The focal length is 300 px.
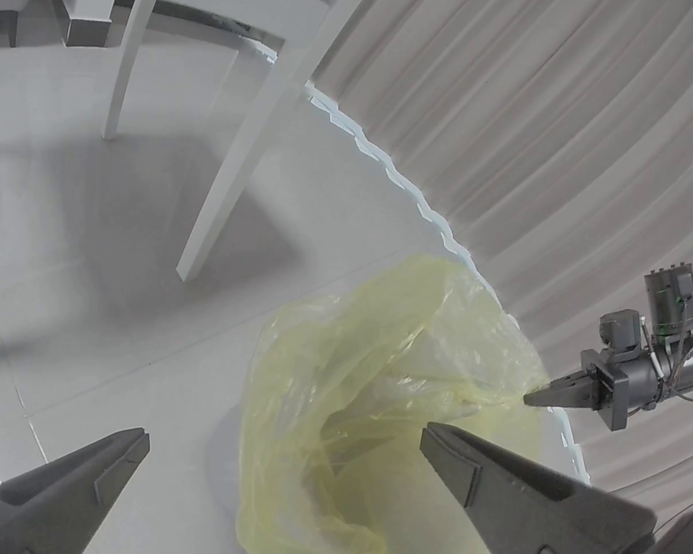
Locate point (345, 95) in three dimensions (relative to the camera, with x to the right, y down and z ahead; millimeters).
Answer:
(30, -952, 1439)

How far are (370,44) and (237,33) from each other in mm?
951

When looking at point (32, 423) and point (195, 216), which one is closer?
point (32, 423)

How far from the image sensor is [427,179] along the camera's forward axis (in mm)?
1405

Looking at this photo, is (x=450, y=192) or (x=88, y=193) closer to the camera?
(x=88, y=193)

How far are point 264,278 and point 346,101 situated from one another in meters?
1.31

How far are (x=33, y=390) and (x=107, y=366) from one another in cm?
9.3

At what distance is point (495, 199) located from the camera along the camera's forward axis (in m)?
1.26

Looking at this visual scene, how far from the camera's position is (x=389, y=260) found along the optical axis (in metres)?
0.88

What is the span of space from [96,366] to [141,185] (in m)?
0.34

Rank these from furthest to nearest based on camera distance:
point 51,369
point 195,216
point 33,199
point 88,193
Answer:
point 195,216
point 88,193
point 33,199
point 51,369

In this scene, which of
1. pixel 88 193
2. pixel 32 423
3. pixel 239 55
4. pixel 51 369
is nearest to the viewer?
pixel 32 423

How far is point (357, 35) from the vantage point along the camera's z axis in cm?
128.8

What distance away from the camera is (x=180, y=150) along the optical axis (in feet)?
1.84

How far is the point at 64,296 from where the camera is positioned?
267 mm

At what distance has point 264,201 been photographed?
2.136 ft

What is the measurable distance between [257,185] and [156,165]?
0.794 feet

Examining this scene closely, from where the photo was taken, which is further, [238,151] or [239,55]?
[239,55]

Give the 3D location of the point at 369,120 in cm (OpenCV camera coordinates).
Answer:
(14.2, -79.5, 144.7)

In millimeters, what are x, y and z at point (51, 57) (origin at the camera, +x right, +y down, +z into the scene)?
(-767, -644, 440)

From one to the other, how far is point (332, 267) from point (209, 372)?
37.9cm

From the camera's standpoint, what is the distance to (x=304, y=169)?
87.2 centimetres

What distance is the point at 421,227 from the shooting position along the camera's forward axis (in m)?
1.25
